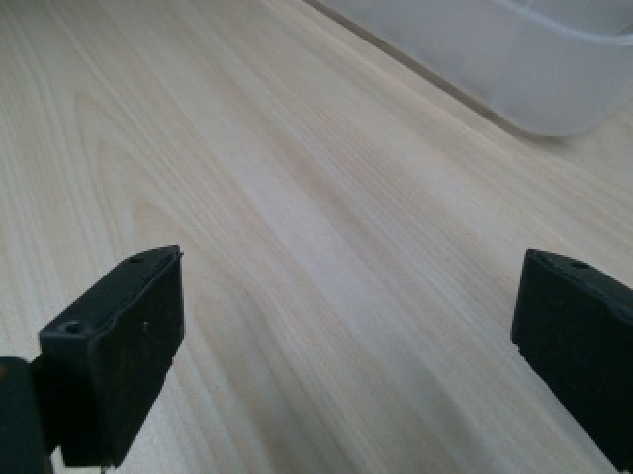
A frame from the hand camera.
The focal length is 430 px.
Estimate depth: the container @ (x=560, y=68).
[A] 144 mm
[B] 229 mm
[A]
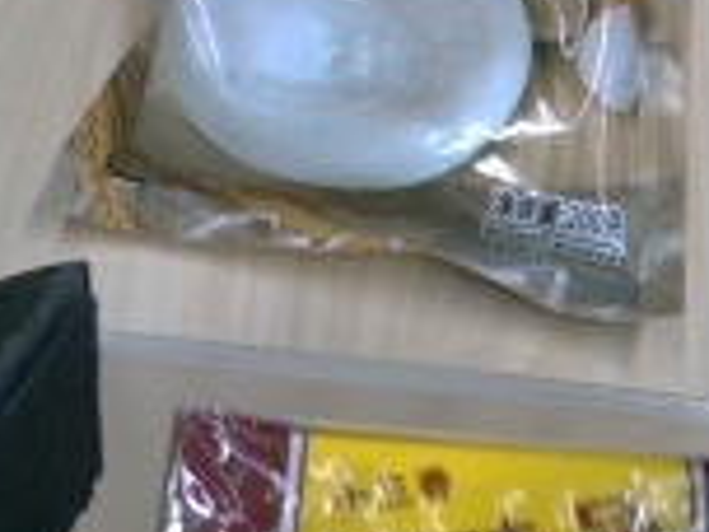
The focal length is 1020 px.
Estimate depth: pixel (x=366, y=441).
[A] 94 mm
[B] 60 mm
[A]
